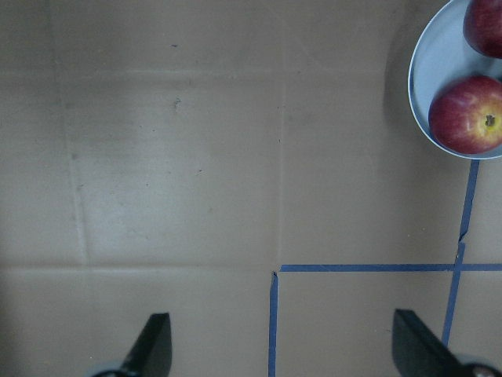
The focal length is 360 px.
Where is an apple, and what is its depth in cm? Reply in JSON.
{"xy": [466, 107], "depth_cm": 34.8}
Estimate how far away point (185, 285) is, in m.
0.47
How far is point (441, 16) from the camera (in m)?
0.38
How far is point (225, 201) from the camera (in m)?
0.44
